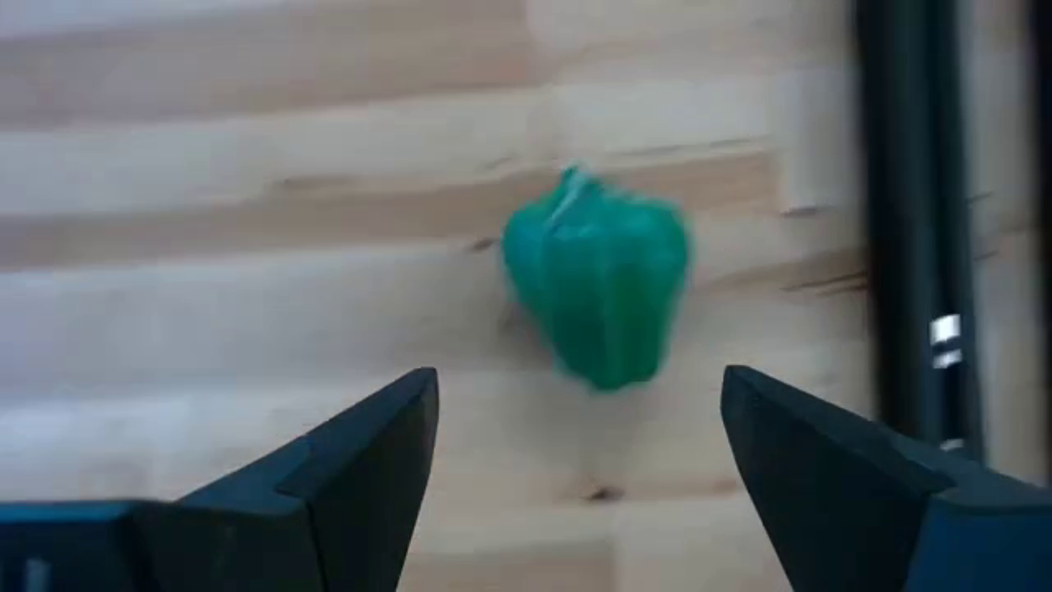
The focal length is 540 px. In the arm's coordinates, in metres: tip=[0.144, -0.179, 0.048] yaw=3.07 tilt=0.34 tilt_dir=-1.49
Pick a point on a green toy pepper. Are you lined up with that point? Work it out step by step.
Green toy pepper: pixel (595, 291)
Going straight down, the gripper lands at: (581, 364)
Error right in the picture ≈ 0.004 m
Error up in the picture ≈ 0.020 m
Picture right, in the arm's axes = (cos(yaw), sin(yaw)) = (cos(3.07), sin(3.07)) = (-0.997, 0.072)
Picture up, in the arm's axes = (-sin(yaw), cos(yaw)) = (-0.072, -0.997)
Move = error right * picture right + error up * picture up = 0.004 * (-0.997, 0.072) + 0.020 * (-0.072, -0.997) = (-0.005, -0.020) m
Target = tip + move = (0.144, -0.179) + (-0.005, -0.020) = (0.139, -0.199) m
Length of the move = sqrt((-0.005)^2 + (-0.020)^2) = 0.021 m
Lined up (within 0.02 m)? 0.021 >= 0.02, so no
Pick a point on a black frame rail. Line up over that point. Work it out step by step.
Black frame rail: pixel (916, 216)
Going straight down, the gripper lands at: (581, 364)
Error right in the picture ≈ 0.098 m
Error up in the picture ≈ 0.043 m
Picture right, in the arm's axes = (cos(yaw), sin(yaw)) = (cos(3.07), sin(3.07)) = (-0.997, 0.072)
Picture up, in the arm's axes = (-sin(yaw), cos(yaw)) = (-0.072, -0.997)
Move = error right * picture right + error up * picture up = 0.098 * (-0.997, 0.072) + 0.043 * (-0.072, -0.997) = (-0.101, -0.036) m
Target = tip + move = (0.144, -0.179) + (-0.101, -0.036) = (0.043, -0.215) m
Length of the move = sqrt((-0.101)^2 + (-0.036)^2) = 0.107 m
Lined up to begin with (within 0.02 m)? 0.107 >= 0.02, so no
